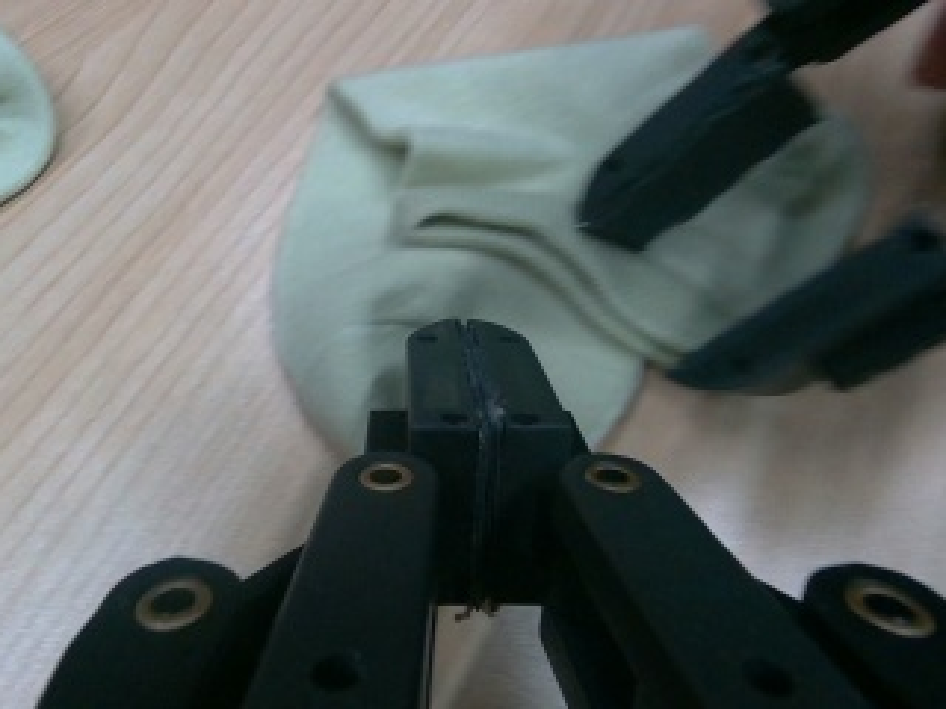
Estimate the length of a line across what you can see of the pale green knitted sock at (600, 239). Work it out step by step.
Real size ~ 12.5 cm
Endpoints: (277, 286), (865, 201)
Size in pixels = sqrt((865 - 277)**2 + (286 - 201)**2) = 594 px
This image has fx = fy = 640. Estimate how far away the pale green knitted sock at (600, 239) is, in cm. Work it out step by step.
Distance from the camera = focal length * real size / size in pixels = 640 * 12.5 / 594 = 13.5 cm
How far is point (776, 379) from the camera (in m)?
0.098
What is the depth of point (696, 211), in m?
0.118
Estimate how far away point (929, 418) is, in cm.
11.7
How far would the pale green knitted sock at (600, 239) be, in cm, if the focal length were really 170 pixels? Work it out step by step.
Distance from the camera = focal length * real size / size in pixels = 170 * 12.5 / 594 = 3.6 cm
